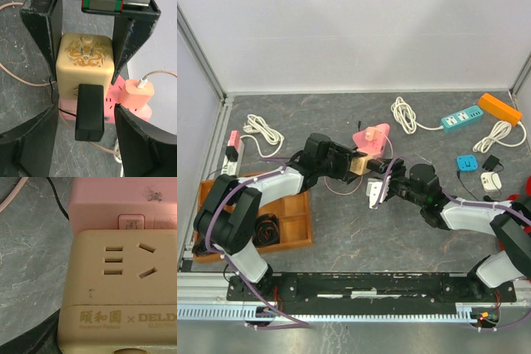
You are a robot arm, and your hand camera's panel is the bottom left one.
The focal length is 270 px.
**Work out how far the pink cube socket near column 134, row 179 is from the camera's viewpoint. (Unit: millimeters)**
125

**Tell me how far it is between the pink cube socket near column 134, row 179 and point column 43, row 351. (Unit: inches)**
3.3

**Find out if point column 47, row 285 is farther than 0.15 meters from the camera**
yes

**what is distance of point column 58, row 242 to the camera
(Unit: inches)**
9.9

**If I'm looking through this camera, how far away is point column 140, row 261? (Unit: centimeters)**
11.3

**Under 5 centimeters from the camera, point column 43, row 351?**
no

